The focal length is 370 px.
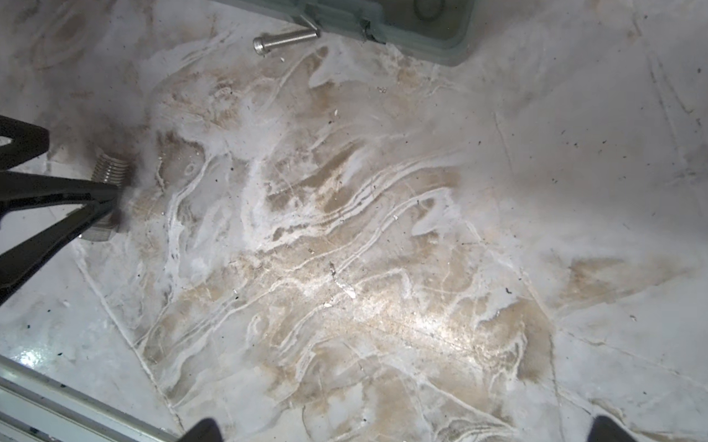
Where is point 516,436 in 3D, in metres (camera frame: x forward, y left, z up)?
(0.199, -0.092, -0.114)

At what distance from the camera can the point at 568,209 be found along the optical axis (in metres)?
0.173

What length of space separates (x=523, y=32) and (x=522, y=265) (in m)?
0.108

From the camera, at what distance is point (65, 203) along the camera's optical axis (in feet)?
0.684

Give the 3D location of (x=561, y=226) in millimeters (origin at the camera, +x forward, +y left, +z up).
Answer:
(176, -105, -3)

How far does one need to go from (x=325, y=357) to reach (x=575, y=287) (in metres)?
0.148

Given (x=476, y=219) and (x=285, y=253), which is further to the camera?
(x=285, y=253)

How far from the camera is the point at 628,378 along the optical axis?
0.571 feet

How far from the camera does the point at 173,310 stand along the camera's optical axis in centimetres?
26.4

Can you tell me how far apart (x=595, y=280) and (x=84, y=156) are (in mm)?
314

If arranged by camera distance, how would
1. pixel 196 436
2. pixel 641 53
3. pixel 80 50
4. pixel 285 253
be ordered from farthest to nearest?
pixel 80 50 → pixel 285 253 → pixel 641 53 → pixel 196 436

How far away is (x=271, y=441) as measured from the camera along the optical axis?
25.5 cm

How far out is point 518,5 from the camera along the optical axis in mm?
168

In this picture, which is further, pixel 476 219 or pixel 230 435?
pixel 230 435

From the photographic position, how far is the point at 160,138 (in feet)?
0.808

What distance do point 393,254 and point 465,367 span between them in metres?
0.072

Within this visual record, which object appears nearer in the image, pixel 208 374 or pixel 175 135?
pixel 175 135

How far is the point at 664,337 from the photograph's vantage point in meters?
0.166

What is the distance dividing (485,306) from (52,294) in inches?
11.79

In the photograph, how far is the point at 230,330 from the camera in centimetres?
25.2

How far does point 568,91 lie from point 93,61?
275 mm

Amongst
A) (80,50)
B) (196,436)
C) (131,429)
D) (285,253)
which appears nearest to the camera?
(196,436)

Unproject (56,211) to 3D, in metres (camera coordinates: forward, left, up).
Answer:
(0.283, 0.197, 0.006)
